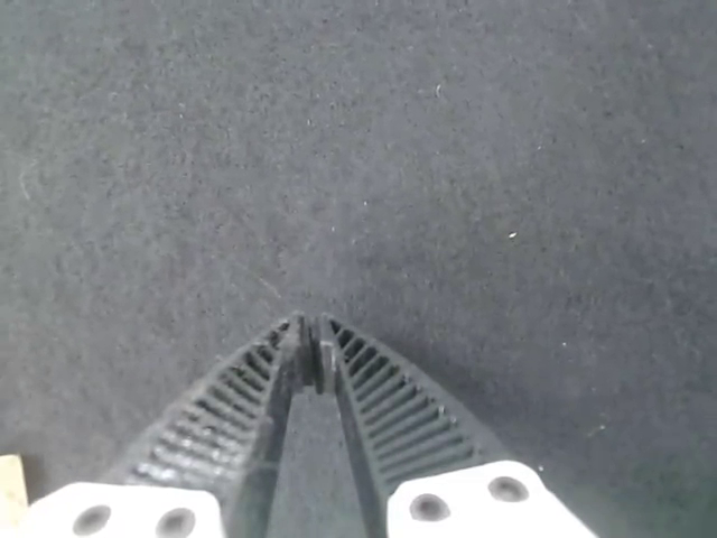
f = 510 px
Input: Find the distance between the spot at (259, 55) and the camera. I need it in centimetres. No need to be exact.
Output: 16 cm
Input: Find the distance between the spot at (559, 380) and the camera. I need it in centimetres. No need to be exact.
Output: 15 cm
Input: Find the distance between the spot at (217, 314) and the camera. I need it in centimetres. No need to be exact.
Output: 16 cm
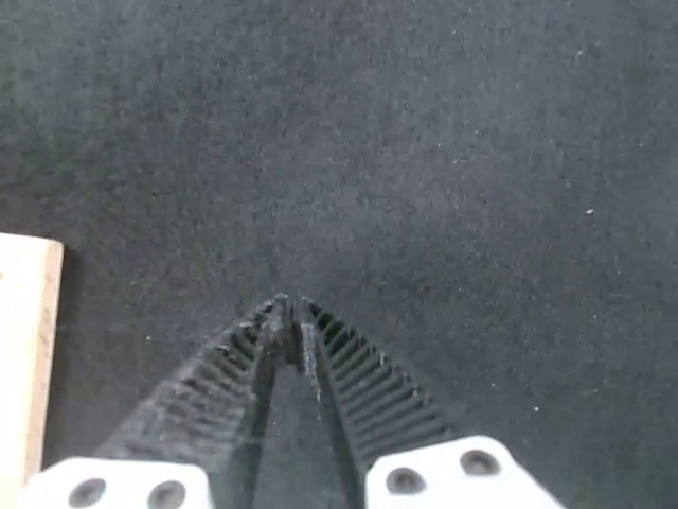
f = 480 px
Input: Find the distance between the spot at (485, 69) and the camera. I need it in centimetres. No need to be exact.
Output: 14 cm
Input: Find the distance between the spot at (606, 82) and the camera. I need it in centimetres. No need to be exact.
Output: 15 cm
Input: Find the distance between the spot at (627, 286) and the camera. I need it in centimetres. No need to be exact.
Output: 15 cm
